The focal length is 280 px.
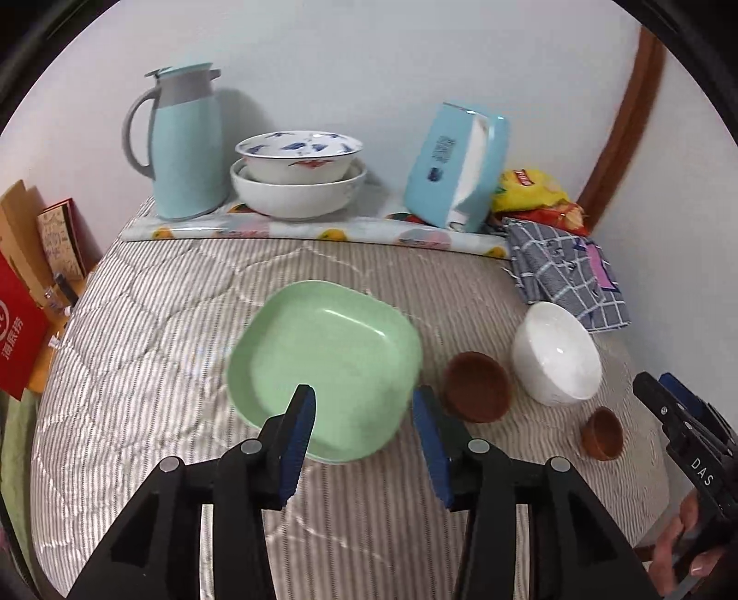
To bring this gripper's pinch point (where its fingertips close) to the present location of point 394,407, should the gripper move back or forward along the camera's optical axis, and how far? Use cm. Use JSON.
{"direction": "forward", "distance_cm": 8.9}

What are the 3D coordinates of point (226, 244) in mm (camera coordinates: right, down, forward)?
(-182, -101, 333)

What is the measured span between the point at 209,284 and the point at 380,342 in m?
0.207

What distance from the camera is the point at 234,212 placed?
0.378 m

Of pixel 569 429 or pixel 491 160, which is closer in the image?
pixel 569 429

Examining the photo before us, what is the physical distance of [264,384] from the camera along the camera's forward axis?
8.85 inches

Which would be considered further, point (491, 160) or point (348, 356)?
point (491, 160)

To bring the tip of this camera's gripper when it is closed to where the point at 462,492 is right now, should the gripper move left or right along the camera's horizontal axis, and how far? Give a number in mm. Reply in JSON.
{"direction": "right", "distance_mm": 27}

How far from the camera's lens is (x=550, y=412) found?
0.264 m

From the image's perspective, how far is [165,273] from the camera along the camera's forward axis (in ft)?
0.945

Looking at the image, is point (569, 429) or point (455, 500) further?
point (569, 429)

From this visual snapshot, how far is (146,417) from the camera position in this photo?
0.191 m

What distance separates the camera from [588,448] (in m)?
0.226

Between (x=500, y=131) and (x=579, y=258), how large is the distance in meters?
0.265

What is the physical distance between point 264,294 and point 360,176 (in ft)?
0.642

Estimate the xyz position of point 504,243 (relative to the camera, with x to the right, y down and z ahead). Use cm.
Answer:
(22.0, -12.3, 39.5)

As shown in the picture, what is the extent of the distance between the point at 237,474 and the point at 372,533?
0.559ft

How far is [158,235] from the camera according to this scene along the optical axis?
0.310 metres

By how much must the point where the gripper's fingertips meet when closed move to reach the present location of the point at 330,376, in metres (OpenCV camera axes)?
(-0.029, 0.012, 0.109)

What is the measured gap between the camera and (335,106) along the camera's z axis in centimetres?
37.2

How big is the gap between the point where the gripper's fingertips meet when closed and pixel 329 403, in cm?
10.6

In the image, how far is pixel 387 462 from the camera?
0.213 m

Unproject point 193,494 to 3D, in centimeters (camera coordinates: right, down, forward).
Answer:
(-5.0, 5.1, 6.1)

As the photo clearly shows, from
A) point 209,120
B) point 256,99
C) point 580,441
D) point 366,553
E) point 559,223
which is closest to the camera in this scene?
point 366,553

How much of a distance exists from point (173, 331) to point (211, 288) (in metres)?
0.068

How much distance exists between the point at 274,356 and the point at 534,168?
57.3 centimetres

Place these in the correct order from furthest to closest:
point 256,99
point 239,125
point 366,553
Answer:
point 239,125, point 256,99, point 366,553
